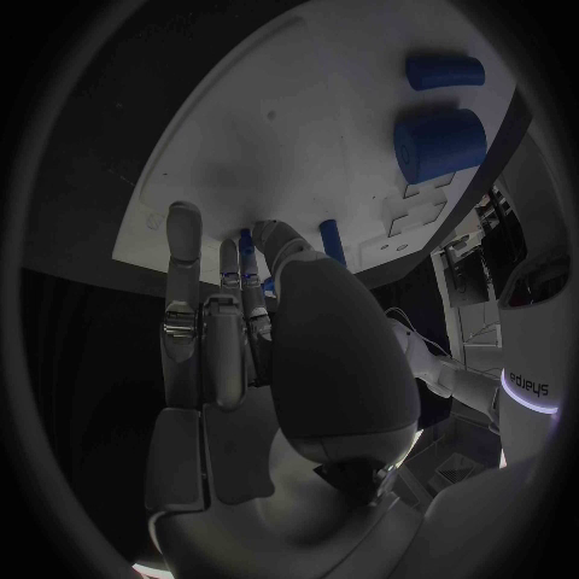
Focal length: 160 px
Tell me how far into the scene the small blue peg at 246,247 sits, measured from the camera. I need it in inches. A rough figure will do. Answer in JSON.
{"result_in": 5}

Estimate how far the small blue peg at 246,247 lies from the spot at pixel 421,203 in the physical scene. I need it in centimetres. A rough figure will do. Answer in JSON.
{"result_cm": 17}

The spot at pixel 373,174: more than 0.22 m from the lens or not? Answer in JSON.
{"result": false}

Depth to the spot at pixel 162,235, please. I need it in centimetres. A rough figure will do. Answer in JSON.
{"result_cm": 12}

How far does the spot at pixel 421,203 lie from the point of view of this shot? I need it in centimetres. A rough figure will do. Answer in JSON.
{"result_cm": 12}

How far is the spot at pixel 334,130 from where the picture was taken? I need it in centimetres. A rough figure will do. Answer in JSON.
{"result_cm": 7}

